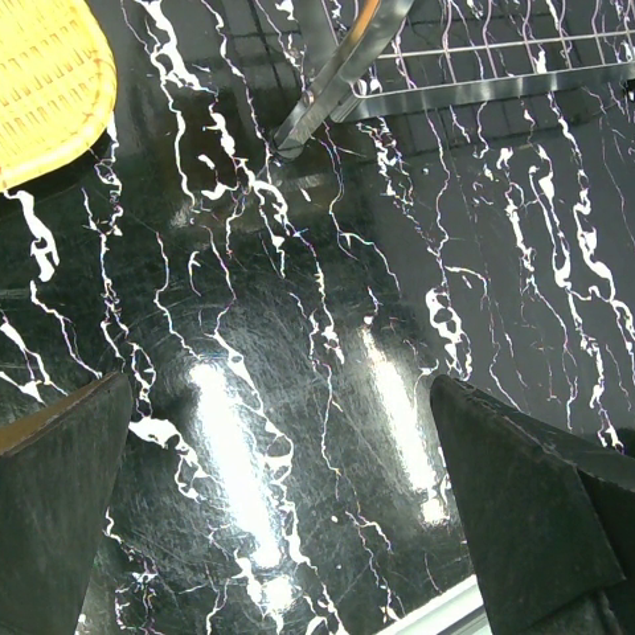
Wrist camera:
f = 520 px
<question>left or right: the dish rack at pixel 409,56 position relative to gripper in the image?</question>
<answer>Right</answer>
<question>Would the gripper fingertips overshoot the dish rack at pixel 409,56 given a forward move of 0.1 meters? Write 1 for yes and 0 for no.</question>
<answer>0</answer>
